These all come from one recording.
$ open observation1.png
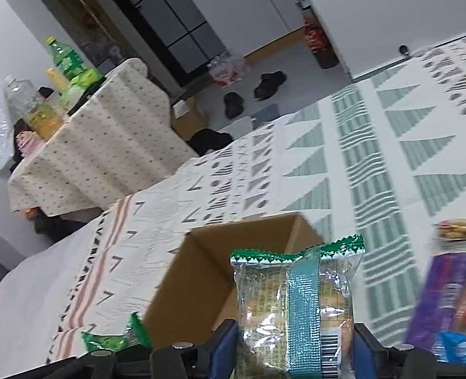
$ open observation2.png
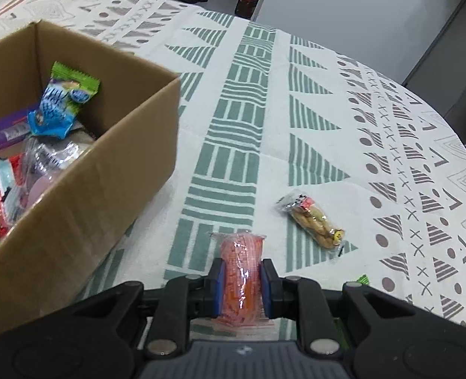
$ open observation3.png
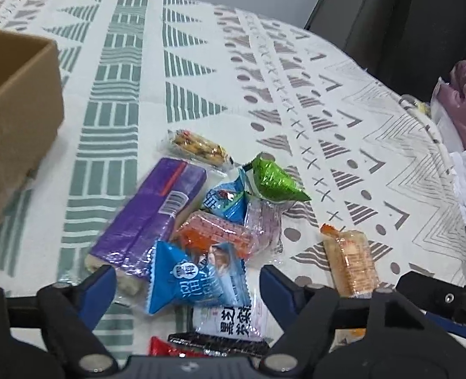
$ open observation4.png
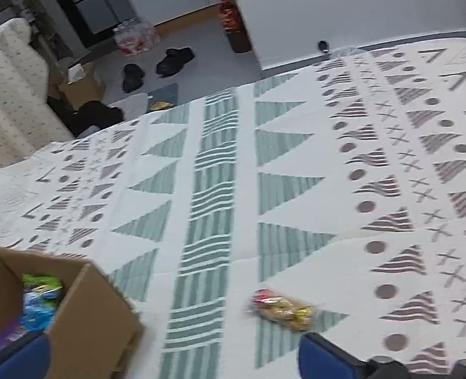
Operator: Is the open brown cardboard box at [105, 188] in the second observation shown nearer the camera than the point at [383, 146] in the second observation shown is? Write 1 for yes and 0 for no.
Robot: 1
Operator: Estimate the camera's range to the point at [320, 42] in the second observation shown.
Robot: 50.9 in
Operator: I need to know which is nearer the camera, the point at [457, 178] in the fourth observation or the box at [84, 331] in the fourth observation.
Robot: the box at [84, 331] in the fourth observation
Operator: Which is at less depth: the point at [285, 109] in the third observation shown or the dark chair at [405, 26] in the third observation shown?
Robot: the point at [285, 109] in the third observation shown
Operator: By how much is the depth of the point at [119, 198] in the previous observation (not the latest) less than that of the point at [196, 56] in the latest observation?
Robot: 73.7 in
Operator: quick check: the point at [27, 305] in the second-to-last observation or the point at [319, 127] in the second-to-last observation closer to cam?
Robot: the point at [27, 305] in the second-to-last observation
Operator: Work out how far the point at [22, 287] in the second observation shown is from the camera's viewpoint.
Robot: 3.1 in
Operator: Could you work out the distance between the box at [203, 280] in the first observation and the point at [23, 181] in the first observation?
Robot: 32.6 in
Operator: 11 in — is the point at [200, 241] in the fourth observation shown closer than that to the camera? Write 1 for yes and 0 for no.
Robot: 0
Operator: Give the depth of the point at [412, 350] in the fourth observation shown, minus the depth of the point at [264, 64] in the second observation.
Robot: -5.0 in
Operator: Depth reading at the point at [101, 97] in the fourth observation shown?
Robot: 84.0 in
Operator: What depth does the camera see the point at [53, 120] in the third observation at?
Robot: 8.2 in
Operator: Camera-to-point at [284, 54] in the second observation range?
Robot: 16.4 in
